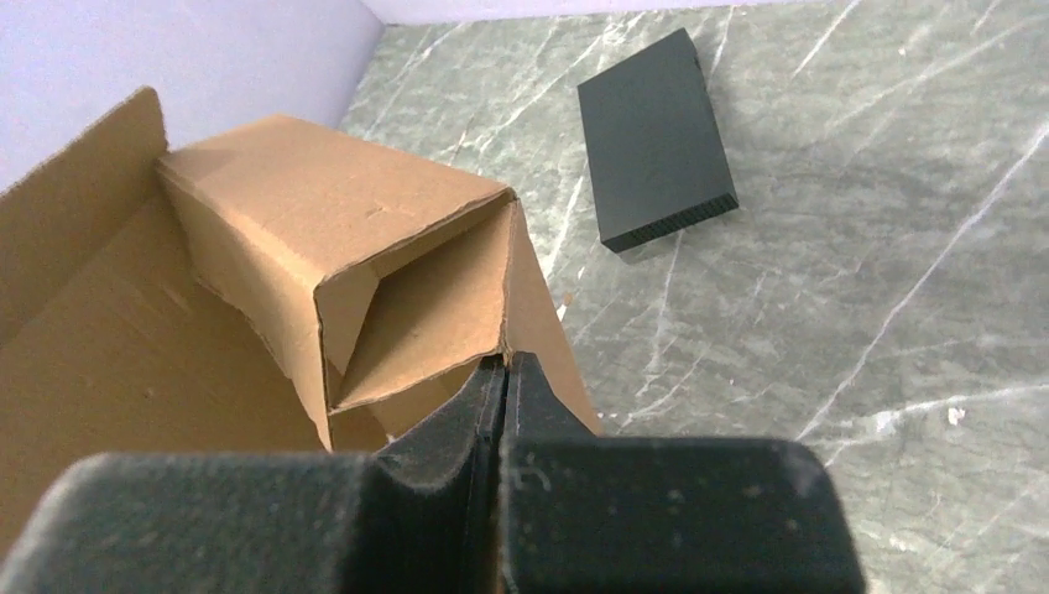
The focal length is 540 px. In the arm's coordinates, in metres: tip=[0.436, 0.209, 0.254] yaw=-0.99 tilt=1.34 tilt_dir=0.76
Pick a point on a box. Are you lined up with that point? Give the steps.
Box: pixel (264, 275)
Going straight down, the gripper lands at: (513, 361)
Error right in the image ≈ -0.060 m
Error up in the image ≈ 0.026 m
Image right, in the arm's axes = (cos(yaw), sin(yaw)) = (cos(-0.99), sin(-0.99)) = (0.549, -0.836)
Image up, in the arm's axes = (-sin(yaw), cos(yaw)) = (0.836, 0.549)
Move = error right × image right + error up × image up = -0.060 × (0.549, -0.836) + 0.026 × (0.836, 0.549) = (-0.011, 0.064) m
New position = tip + move = (0.436, 0.209) + (-0.011, 0.064) = (0.425, 0.273) m
Length of the move = √((-0.011)² + 0.064²) = 0.065 m
Lined up (within 0.02 m)? 0.065 ≥ 0.02, so no
